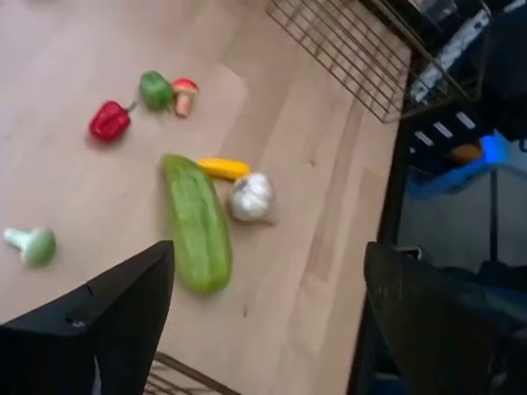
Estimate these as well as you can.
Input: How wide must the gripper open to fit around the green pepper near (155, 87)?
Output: approximately 2.9 cm
